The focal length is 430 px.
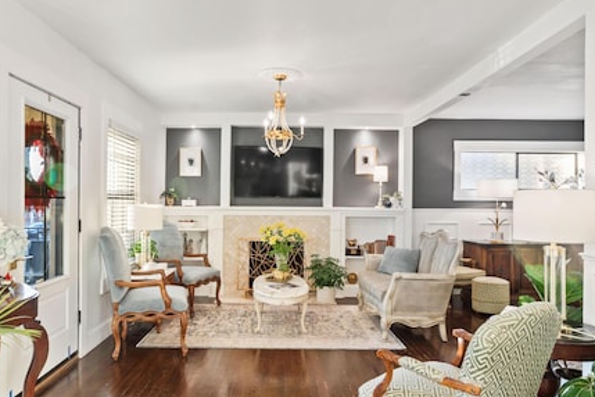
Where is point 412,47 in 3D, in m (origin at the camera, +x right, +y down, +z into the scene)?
(0.94, -1.24, 3.56)

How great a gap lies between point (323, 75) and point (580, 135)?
4563 mm

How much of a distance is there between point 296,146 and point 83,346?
12.5 ft

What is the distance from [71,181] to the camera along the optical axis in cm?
360

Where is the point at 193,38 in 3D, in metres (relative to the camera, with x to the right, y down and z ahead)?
(-0.81, -1.25, 3.31)

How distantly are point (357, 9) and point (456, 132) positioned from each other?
4.28 meters

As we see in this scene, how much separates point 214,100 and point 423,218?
138 inches

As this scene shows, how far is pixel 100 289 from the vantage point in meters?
4.09

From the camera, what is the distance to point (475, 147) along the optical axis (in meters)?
6.57

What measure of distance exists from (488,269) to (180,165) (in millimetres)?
4496

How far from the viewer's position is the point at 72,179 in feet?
11.9

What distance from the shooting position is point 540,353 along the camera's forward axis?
194cm

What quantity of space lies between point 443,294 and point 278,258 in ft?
5.54

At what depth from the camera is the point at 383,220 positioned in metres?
6.51

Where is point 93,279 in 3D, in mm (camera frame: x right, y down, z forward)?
(-1894, 749, 3961)

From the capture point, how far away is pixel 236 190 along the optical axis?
6288 mm

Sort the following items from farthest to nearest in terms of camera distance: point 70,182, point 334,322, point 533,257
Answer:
point 533,257 → point 334,322 → point 70,182

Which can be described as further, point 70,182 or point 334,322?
point 334,322

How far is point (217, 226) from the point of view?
6118mm

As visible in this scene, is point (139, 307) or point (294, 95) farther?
point (294, 95)

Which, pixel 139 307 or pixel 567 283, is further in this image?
pixel 139 307

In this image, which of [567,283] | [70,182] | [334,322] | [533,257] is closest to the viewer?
[567,283]

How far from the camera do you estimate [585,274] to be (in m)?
2.52
